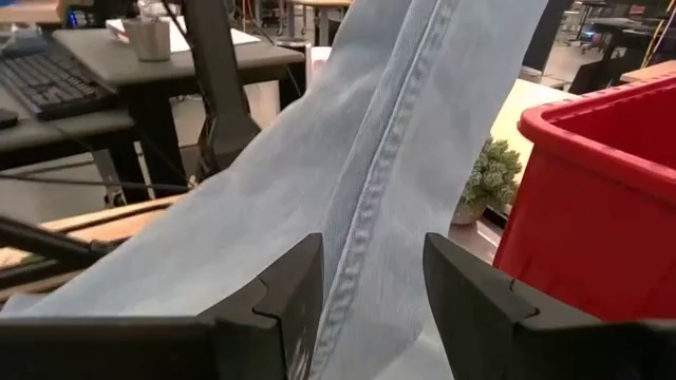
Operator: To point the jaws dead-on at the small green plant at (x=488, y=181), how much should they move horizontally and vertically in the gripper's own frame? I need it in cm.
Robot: 18.2 right, then 8.8 down
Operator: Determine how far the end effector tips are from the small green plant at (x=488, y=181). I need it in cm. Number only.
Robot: 38.2
